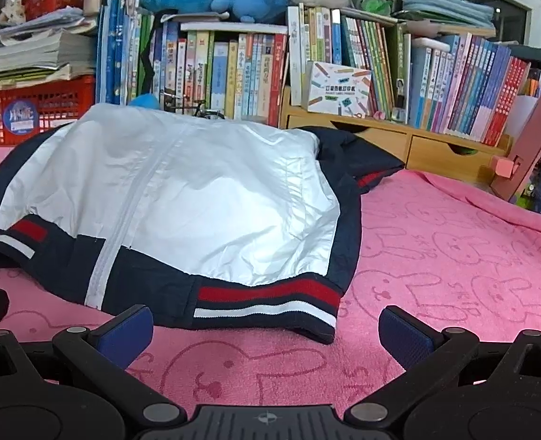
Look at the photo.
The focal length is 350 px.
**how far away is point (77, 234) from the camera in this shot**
The z-distance from the camera to point (77, 234) is 248 mm.

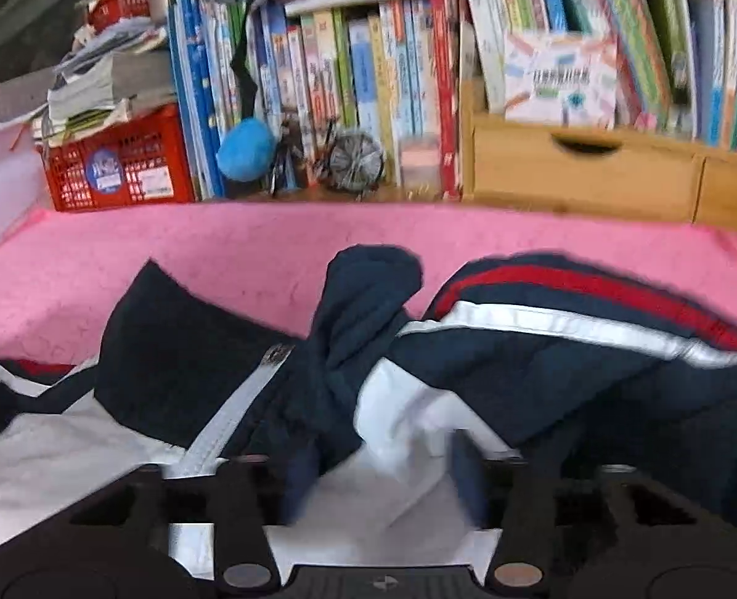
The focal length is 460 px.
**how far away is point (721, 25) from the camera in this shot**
The z-distance from the camera to point (721, 25) is 288 mm.

